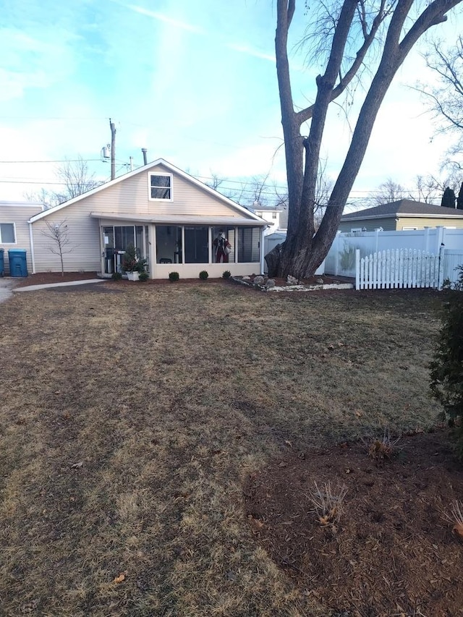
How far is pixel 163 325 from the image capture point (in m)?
8.24

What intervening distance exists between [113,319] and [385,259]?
8.39 m

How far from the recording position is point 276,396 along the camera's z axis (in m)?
4.62

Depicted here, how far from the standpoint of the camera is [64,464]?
10.6ft

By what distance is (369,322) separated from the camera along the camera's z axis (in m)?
8.56

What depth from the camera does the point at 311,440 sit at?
11.8ft

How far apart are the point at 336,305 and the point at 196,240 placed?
9.36 meters

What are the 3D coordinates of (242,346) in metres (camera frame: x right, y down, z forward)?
(0.18, 0.60, 6.70)

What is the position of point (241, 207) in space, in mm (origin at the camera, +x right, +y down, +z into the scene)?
(434, -4499, 18891)

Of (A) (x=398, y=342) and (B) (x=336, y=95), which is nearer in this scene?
(A) (x=398, y=342)

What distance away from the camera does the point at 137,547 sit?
234cm

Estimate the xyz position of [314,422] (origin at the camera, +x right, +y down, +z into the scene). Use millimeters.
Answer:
(771, 1057, 3957)

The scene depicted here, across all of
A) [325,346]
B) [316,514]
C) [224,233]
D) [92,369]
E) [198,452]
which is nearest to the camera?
[316,514]

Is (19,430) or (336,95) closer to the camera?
(19,430)

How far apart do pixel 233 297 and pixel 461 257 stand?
6565 millimetres

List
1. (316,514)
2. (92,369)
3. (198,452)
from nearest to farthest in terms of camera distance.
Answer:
(316,514)
(198,452)
(92,369)

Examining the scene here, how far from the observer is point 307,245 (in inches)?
574

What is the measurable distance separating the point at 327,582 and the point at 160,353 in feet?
15.0

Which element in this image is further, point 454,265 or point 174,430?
point 454,265

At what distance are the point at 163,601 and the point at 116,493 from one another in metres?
0.99

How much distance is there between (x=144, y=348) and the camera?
653 cm

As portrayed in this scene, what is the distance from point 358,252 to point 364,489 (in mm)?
11078

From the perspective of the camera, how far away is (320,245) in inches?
571
